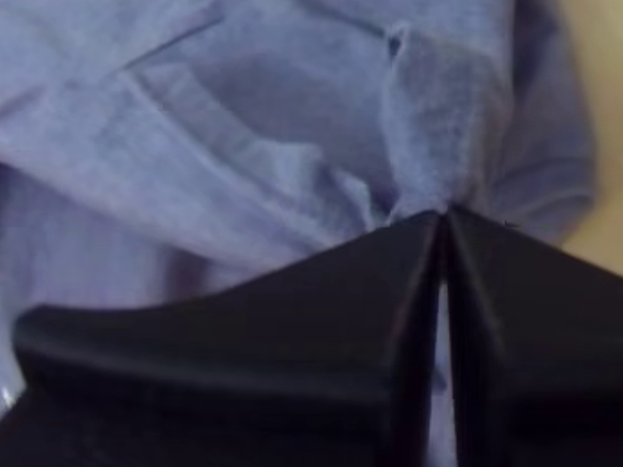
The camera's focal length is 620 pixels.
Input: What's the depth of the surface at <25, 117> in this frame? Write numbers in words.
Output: two hundred forty-three millimetres
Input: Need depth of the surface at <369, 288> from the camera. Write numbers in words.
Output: sixty-seven millimetres
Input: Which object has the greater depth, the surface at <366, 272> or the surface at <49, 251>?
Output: the surface at <49, 251>
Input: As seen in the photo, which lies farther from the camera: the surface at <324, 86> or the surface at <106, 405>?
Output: the surface at <324, 86>
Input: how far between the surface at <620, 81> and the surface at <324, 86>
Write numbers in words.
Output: one hundred thirteen millimetres
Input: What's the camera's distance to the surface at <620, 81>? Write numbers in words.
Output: two hundred eight millimetres
